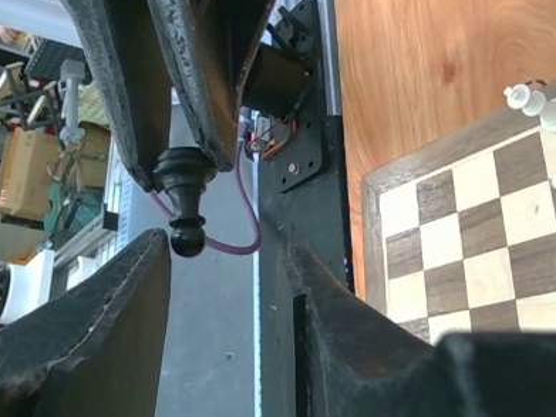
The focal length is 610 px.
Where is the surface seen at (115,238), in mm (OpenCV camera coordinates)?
(-253, 46, 945)

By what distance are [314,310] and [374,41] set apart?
46.4 centimetres

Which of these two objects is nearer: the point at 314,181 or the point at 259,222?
the point at 314,181

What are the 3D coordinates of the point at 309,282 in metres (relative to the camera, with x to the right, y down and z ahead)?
(0.005, 0.013, 0.110)

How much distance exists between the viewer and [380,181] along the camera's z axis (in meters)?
0.446

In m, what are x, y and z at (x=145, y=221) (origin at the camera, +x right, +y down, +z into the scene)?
(-0.188, 0.017, 0.861)

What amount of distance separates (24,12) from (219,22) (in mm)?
348

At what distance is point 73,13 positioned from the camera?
139 mm

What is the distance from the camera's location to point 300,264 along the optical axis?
12.0 cm

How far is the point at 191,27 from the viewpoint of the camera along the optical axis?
13.5cm

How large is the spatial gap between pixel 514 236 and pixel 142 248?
0.267m

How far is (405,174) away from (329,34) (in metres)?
0.214

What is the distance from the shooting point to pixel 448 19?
17.99 inches

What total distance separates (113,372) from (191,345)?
1.975ft

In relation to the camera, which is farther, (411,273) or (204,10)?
(411,273)

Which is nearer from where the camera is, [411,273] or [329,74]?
[411,273]

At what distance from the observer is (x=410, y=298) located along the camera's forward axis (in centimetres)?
39.8

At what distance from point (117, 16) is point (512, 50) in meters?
0.329

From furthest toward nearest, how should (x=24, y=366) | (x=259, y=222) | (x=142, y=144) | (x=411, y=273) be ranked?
1. (x=259, y=222)
2. (x=411, y=273)
3. (x=142, y=144)
4. (x=24, y=366)

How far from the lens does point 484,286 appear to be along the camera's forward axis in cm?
35.5

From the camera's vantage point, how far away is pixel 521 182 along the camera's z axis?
0.350 m

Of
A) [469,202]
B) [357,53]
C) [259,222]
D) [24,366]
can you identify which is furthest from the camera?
[259,222]

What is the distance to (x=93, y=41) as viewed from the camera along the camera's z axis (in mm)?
138
